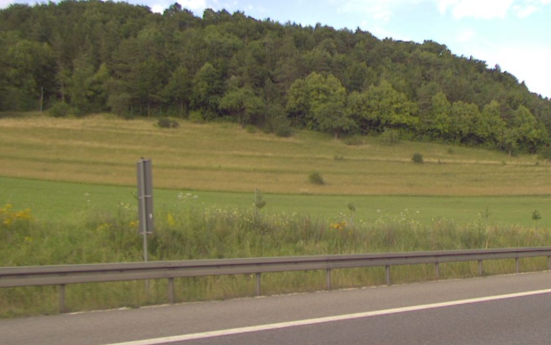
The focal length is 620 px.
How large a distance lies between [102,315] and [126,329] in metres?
1.30

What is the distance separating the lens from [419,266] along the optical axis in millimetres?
17892

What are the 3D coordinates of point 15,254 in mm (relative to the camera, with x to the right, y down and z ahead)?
(-5671, 1753, 14093)

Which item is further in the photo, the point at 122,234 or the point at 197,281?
the point at 122,234

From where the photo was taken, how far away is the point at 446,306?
10.6 meters

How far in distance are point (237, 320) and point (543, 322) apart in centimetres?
464

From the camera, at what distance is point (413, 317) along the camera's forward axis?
9.46 meters

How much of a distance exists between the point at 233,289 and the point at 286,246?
5443mm

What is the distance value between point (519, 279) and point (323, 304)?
24.0 ft

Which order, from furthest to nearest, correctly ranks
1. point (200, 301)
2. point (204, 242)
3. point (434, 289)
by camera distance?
point (204, 242) → point (434, 289) → point (200, 301)

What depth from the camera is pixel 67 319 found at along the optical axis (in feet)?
31.1

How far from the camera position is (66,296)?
12699 millimetres

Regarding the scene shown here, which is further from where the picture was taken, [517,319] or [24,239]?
[24,239]

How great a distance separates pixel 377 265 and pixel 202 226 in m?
7.62

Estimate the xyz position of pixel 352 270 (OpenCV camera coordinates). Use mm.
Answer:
(1961, 2402, 15515)

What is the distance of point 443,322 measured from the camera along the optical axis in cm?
897

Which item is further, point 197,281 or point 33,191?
point 33,191

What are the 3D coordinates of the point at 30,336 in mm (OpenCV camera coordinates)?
(-3116, 2031, 8099)

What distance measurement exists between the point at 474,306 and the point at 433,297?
127 cm

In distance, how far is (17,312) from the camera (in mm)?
10089

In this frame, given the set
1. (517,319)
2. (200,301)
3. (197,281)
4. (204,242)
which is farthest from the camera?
(204,242)

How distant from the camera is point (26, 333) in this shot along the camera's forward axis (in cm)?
829

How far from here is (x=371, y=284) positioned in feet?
48.2
